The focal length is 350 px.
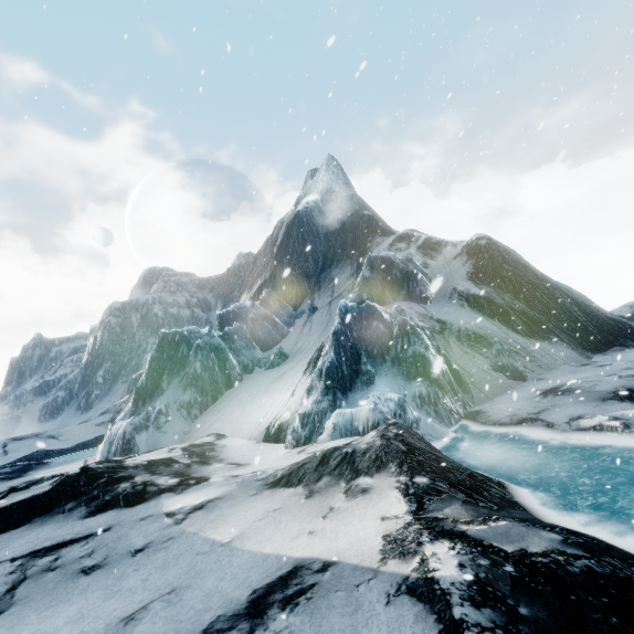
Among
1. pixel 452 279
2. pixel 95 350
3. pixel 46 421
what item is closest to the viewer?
pixel 452 279

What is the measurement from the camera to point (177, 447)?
15.1 meters

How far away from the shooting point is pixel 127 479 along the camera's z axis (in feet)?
34.8

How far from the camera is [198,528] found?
739 centimetres

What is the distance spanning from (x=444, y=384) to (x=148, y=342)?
199 ft

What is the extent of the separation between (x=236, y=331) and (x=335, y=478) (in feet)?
75.6

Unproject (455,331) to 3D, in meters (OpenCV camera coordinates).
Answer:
(7.98, 0.82, 20.10)

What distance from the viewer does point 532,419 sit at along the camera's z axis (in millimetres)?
10988

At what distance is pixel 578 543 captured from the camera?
416cm

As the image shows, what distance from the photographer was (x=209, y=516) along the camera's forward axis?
781 cm

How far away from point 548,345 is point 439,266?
1118 centimetres

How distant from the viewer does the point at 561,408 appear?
1110 centimetres

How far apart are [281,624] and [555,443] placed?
28.2 feet

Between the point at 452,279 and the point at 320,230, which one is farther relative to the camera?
the point at 320,230

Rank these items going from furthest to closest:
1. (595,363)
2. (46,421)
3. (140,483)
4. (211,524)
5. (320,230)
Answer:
(46,421) → (320,230) → (595,363) → (140,483) → (211,524)

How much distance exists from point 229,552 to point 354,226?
129 ft

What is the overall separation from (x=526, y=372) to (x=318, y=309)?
19481 millimetres

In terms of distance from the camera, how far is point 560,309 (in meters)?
22.3

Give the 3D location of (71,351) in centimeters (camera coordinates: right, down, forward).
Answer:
(-5420, 751, 8006)

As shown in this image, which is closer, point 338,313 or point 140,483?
point 140,483

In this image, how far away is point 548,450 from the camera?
903 cm

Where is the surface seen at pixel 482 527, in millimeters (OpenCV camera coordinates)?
(2229, 2828, 4775)

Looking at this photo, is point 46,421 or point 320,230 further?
point 46,421
